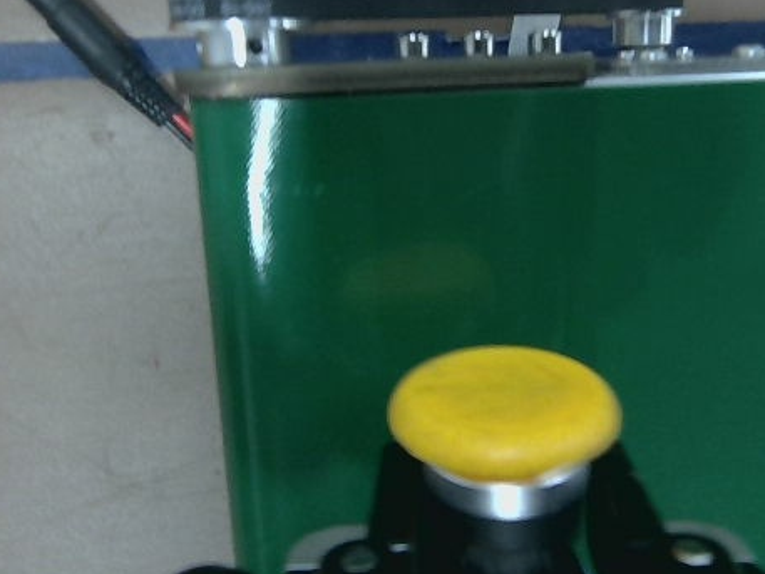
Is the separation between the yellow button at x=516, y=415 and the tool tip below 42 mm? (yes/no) yes
